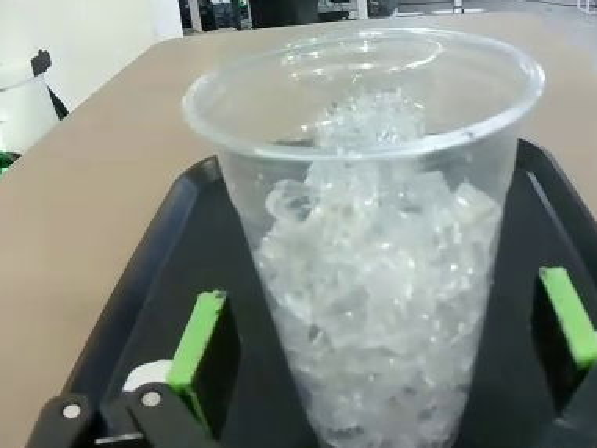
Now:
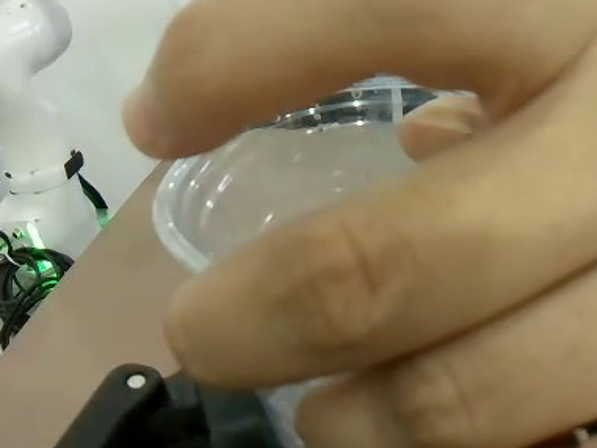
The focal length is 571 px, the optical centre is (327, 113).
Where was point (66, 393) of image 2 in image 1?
[23, 242]
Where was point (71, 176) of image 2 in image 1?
[37, 74]
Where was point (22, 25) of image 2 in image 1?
out of view
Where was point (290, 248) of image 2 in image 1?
moved
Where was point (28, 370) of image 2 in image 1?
out of view
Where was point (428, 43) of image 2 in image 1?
out of view
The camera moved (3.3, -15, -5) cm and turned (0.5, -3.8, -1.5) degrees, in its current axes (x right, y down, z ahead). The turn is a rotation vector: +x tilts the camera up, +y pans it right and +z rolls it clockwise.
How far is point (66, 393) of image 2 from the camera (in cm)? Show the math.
In image 1: (23, 242)
Lens distortion: too large to triangulate
Depth by eye ≈ 40.5 cm
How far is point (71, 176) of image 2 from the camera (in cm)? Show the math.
In image 1: (37, 74)
Lens distortion: too large to triangulate
Depth by eye ≈ 79.0 cm
